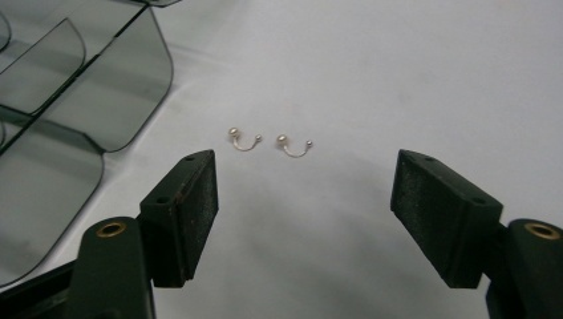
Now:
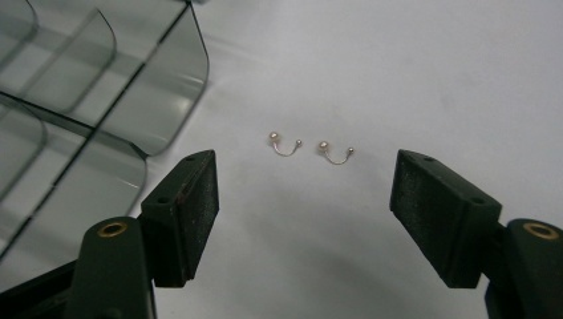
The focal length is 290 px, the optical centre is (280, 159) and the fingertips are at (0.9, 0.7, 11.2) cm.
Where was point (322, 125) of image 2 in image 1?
[281, 121]
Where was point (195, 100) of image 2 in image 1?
[159, 102]
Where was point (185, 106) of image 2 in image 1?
[148, 108]
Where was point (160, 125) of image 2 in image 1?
[122, 124]
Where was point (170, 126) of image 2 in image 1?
[133, 126]
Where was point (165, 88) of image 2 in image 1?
[129, 90]
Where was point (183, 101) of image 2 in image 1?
[147, 103]
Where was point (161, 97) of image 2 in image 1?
[125, 98]
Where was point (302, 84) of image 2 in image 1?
[263, 84]
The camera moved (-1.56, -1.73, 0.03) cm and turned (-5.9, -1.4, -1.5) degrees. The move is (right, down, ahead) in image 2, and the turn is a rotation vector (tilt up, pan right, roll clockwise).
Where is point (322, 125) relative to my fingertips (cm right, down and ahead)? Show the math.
In image 1: (281, 121)
Lens distortion: small
Without the rotation = (281, 121) rotated by (5.9, 1.4, 1.5) degrees = (290, 90)
Shift in y = 90 - 125 = -35 px
Pixels from centre = 90 - 159 = -69 px
Depth = (focal length * move down - pixels from centre * move ahead) / shift = (290 * (-1.73) - (-69) * 0.03) / (-35) = (-501.7 - (-2.07)) / (-35) = -499.63 / (-35) = 14.3 cm
Right of the camera = (x - centre x) * depth / focal length = (322 - 280) * 14.3 / 290 = 2.1 cm
Down from the camera = (y - centre y) * depth / focal length = (125 - 159) * 14.3 / 290 = -1.7 cm
From the fingertips = (right, down, depth) - fingertips = (2.1, -1.7, 14.3) - (0.9, 0.7, 11.2) = (1.2, -2.4, 3.1) cm
Would closing now pinch that exact spot? no
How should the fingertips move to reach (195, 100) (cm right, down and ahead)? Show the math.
In image 1: (159, 102)
Lens distortion: small
Without the rotation = (159, 102) rotated by (5.9, 1.4, 1.5) degrees = (166, 68)
Shift in y = 68 - 100 = -32 px
Pixels from centre = 68 - 159 = -91 px
Depth = (focal length * move down - pixels from centre * move ahead) / shift = (290 * (-1.73) - (-91) * 0.03) / (-32) = (-501.7 - (-2.73)) / (-32) = -498.97 / (-32) = 15.6 cm
Right of the camera = (x - centre x) * depth / focal length = (195 - 280) * 15.6 / 290 = -4.6 cm
Down from the camera = (y - centre y) * depth / focal length = (100 - 159) * 15.6 / 290 = -3.2 cm
From the fingertips = (right, down, depth) - fingertips = (-4.6, -3.2, 15.6) - (0.9, 0.7, 11.2) = (-5.5, -3.9, 4.4) cm
Would closing now pinch that exact spot? no
